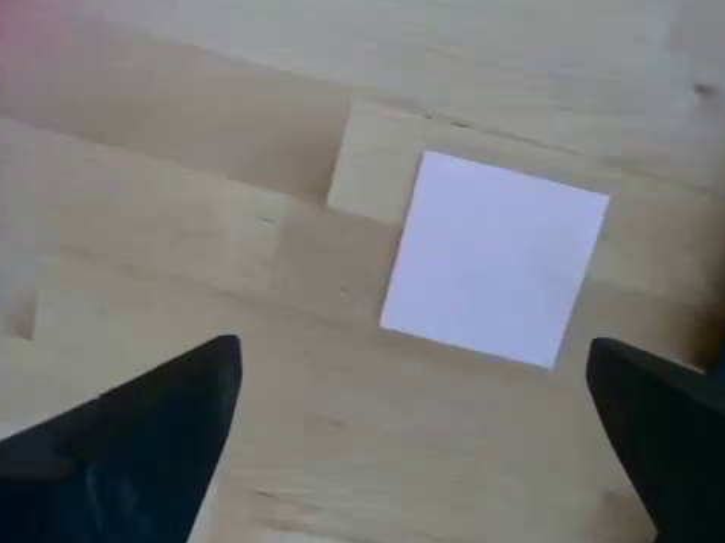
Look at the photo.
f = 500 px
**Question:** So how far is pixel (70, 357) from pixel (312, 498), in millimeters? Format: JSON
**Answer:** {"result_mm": 132}

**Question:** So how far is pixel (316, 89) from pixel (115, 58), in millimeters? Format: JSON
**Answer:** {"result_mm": 84}

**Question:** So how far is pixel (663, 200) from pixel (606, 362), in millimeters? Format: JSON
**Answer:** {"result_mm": 130}

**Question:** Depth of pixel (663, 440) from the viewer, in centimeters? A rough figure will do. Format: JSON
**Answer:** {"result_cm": 8}

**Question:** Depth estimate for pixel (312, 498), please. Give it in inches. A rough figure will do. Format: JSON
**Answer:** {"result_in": 9}

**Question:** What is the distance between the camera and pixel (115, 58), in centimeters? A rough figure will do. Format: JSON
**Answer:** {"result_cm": 20}

